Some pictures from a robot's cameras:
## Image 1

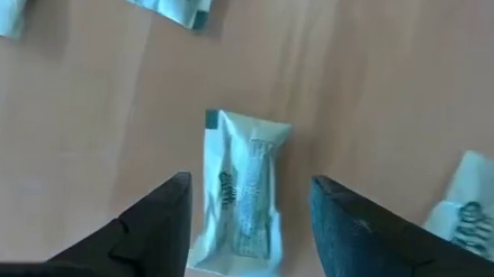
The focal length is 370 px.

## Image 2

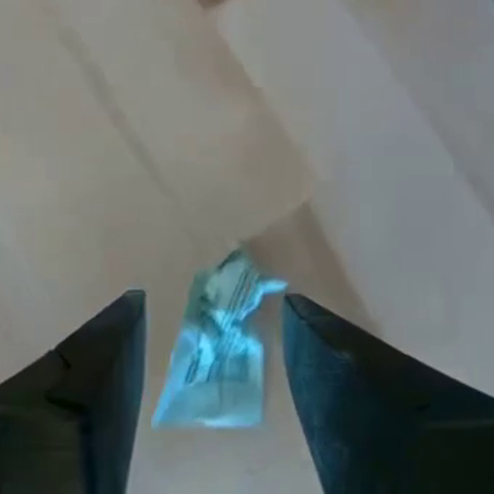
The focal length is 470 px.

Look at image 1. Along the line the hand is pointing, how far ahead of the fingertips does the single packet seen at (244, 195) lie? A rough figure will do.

14 mm

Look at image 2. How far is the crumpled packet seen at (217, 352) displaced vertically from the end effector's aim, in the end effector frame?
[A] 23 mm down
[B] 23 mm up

[A] 23 mm down

